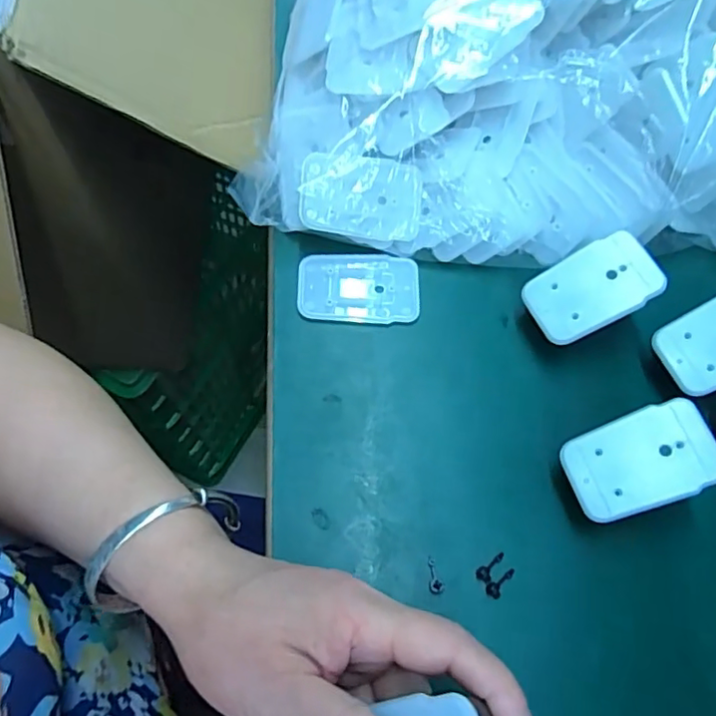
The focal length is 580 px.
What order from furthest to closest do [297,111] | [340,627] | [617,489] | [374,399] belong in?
[297,111] → [374,399] → [617,489] → [340,627]

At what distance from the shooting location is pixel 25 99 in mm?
359

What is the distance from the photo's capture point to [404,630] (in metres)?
0.198

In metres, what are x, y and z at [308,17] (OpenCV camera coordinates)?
(-0.029, -0.212, 0.377)

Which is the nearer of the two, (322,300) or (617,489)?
(617,489)

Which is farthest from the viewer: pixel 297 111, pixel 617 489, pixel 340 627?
pixel 297 111

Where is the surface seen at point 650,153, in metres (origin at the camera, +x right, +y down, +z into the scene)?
(0.174, -0.120, 0.339)

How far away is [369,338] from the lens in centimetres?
33.5

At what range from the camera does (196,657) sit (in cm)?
19.7

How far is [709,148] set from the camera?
32.3 centimetres

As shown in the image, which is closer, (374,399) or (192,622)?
(192,622)

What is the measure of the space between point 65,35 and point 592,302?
0.338 metres

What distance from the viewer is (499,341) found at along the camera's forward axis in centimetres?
33.6

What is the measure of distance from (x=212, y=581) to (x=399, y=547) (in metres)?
0.103

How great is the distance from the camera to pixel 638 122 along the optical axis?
334 mm

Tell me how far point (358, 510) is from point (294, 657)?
0.107 meters

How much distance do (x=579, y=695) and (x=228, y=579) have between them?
0.173 m

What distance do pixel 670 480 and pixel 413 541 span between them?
5.01 inches

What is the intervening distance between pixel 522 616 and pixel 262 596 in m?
0.137

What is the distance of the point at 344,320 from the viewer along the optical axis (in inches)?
13.31

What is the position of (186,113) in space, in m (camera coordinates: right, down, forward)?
(-0.108, -0.156, 0.389)

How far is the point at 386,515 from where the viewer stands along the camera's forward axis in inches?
11.48

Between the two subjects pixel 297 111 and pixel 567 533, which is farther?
pixel 297 111
